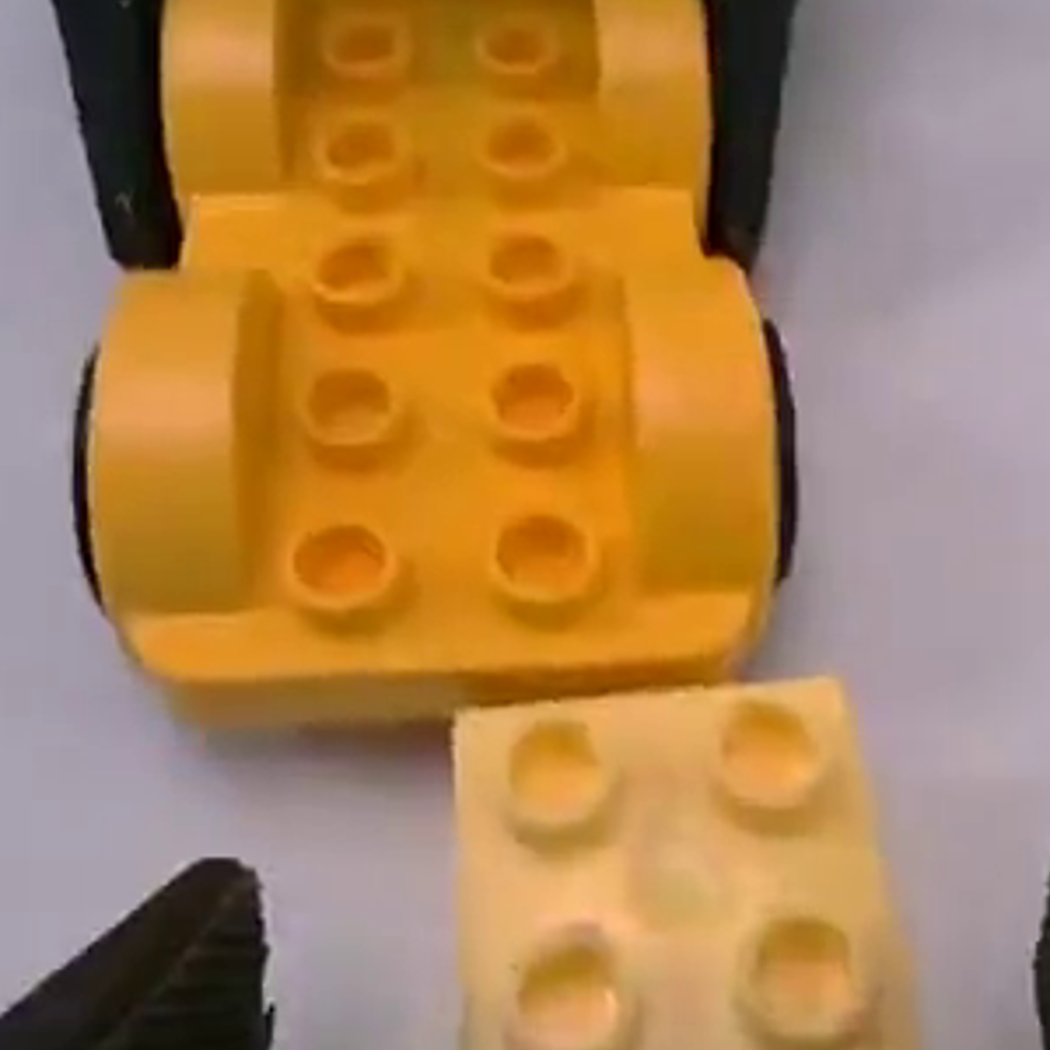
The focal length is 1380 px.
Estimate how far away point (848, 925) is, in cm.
9.5
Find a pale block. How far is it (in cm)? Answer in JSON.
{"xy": [687, 974], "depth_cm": 9.4}
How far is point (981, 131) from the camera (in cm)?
18.2
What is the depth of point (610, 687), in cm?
11.5
